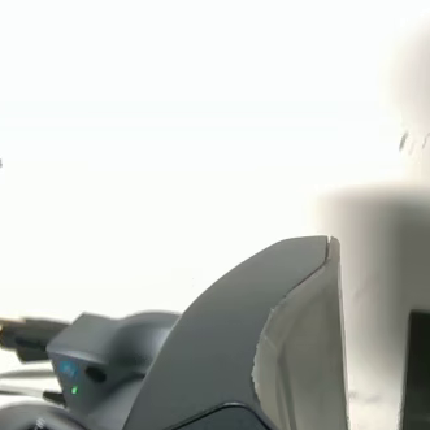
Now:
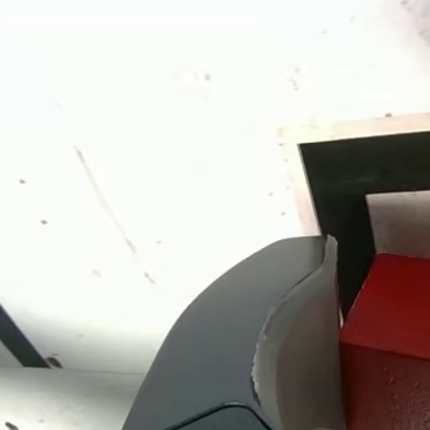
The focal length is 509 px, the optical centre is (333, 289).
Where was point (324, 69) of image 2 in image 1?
out of view
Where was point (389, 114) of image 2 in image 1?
out of view
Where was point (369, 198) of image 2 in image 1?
out of view
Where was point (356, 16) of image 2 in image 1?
out of view
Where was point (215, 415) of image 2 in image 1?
on the gripper
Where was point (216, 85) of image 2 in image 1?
out of view
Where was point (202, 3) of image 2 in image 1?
out of view
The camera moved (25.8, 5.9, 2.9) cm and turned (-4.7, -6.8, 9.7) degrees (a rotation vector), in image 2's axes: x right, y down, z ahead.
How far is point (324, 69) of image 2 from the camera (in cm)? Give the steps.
Match in image 1: out of view, so can't triangulate
Depth ≈ 13.6 cm
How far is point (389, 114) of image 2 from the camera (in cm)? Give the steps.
Match in image 1: out of view, so can't triangulate
Depth ≈ 13.9 cm
